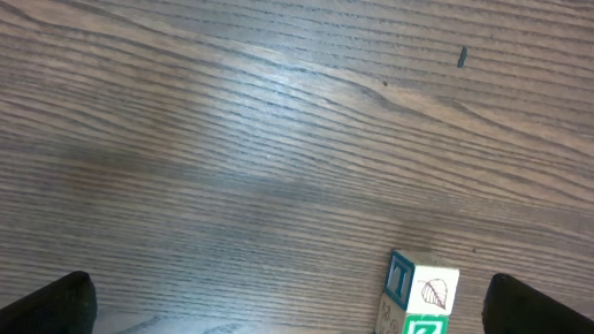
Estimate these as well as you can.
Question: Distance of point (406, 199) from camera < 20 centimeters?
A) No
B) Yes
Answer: A

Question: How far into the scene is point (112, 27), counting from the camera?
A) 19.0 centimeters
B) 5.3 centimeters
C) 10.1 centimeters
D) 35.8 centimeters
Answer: A

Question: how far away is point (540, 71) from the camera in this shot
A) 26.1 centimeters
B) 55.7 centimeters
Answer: A

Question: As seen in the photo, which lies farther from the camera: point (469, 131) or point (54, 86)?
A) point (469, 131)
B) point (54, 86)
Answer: A

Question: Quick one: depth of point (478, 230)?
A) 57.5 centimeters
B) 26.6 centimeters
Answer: B

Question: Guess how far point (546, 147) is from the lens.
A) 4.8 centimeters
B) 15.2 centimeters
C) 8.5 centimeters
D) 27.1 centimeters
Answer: D

